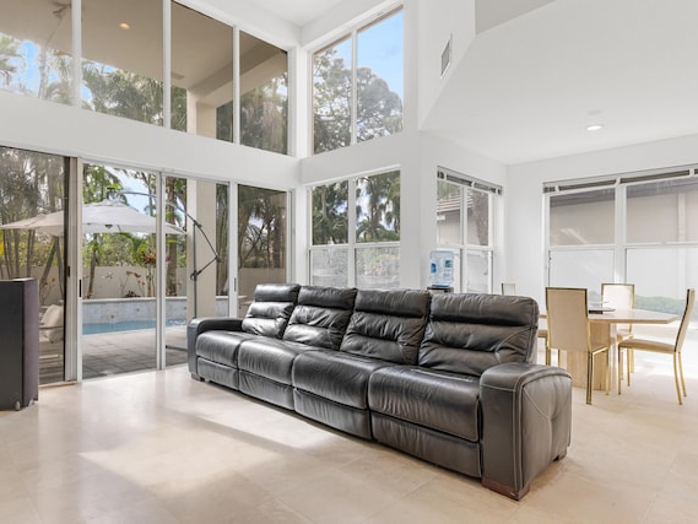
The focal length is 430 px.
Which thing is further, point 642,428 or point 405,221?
point 405,221

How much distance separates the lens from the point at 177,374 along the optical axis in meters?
4.75

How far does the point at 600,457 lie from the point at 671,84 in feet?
10.2

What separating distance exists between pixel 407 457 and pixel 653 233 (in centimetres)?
478

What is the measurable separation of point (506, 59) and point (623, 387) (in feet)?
11.3

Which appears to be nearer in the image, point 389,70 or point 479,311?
point 479,311

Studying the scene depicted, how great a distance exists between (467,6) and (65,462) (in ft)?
13.3

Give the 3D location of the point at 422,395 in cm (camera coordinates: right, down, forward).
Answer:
(43, 79, 253)

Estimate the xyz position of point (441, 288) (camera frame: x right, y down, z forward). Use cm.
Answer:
(103, 30, 485)

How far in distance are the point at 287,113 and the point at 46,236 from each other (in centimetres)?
377

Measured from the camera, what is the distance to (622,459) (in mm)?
2748

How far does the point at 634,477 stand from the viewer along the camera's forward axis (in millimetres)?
2504

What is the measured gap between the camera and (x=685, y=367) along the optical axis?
5184 millimetres

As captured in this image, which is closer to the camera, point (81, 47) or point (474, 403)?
point (474, 403)

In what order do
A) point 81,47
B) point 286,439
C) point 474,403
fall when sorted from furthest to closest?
point 81,47, point 286,439, point 474,403

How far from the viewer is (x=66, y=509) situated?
80.1 inches

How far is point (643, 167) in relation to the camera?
18.2 ft

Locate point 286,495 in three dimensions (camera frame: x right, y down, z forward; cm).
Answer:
(-33, 122, 221)

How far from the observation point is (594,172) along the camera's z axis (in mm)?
5941

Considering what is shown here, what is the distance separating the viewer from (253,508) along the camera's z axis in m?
2.08

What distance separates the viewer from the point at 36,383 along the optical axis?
3.65m

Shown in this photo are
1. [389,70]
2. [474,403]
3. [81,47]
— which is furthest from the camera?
[389,70]

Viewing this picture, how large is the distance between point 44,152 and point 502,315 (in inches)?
178
